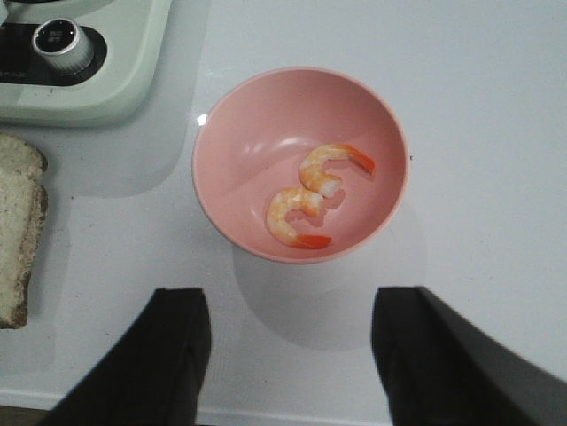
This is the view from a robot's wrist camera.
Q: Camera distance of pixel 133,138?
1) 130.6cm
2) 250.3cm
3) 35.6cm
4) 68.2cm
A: 3)
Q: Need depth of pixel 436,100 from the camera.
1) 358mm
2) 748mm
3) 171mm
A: 1)
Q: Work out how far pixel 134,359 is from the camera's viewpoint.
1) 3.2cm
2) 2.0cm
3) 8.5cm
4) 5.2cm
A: 3)
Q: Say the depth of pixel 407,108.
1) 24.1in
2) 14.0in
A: 2)
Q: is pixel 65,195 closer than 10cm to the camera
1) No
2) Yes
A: 1)
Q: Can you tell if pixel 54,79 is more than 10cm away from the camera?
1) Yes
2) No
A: 1)
